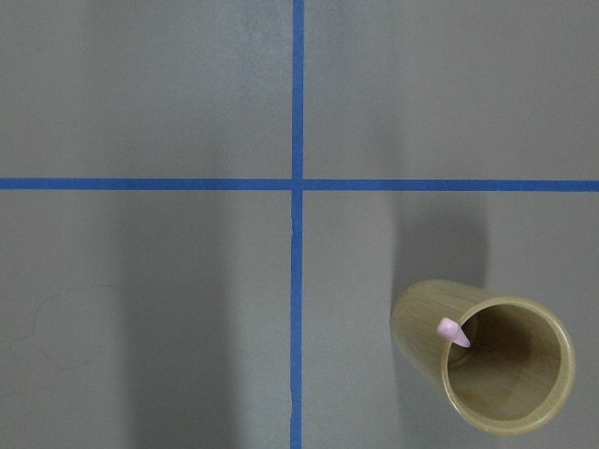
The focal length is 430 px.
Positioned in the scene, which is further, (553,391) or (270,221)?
(270,221)

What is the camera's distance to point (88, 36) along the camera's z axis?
383 mm

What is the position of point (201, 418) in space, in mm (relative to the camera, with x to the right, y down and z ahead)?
(-86, 171, 379)

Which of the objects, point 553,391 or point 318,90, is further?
point 318,90

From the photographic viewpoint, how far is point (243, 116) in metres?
0.39

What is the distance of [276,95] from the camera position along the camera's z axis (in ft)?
1.27

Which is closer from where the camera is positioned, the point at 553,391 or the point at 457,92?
the point at 553,391

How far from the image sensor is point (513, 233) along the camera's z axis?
0.39 m

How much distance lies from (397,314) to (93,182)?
0.29 metres

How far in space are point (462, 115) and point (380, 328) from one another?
0.21 meters

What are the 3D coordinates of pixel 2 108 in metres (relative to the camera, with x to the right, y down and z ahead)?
(-0.263, -0.101, 0.379)

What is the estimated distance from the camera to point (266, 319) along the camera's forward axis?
382mm

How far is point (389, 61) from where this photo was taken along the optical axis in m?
0.39

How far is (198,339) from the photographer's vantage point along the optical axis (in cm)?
38.0

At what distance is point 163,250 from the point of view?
38.1 cm

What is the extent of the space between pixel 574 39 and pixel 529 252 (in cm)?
20.0

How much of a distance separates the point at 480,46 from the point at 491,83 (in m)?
0.04

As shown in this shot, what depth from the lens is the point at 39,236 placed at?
378mm

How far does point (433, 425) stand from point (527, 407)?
0.14 meters

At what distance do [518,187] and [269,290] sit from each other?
0.24m

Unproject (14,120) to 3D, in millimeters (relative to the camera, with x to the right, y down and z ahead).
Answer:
(-252, -91, 379)
